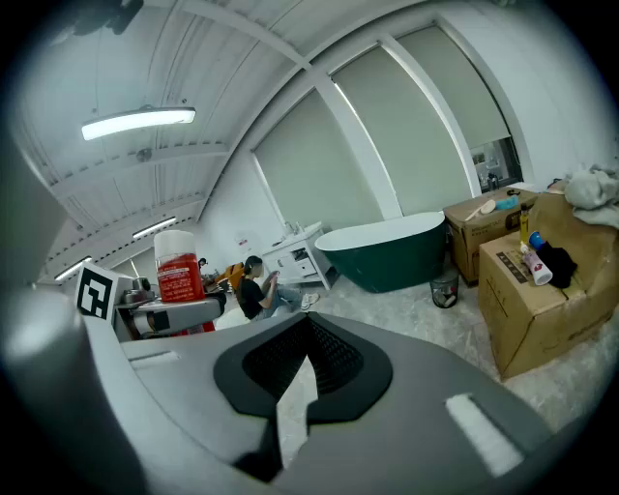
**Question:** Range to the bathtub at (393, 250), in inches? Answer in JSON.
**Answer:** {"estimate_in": 41.5}

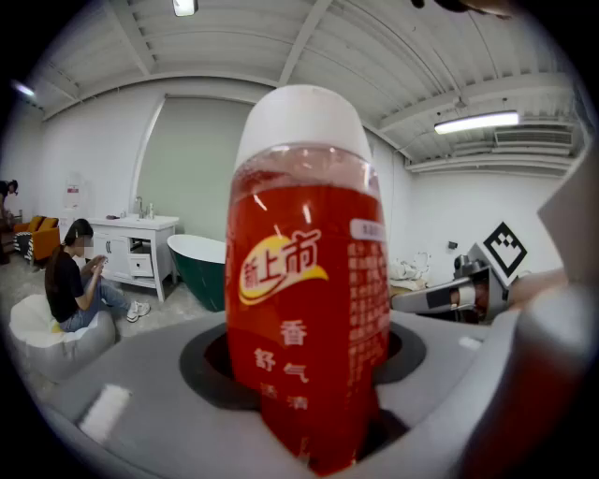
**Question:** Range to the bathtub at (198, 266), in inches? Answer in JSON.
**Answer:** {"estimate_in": 35.8}

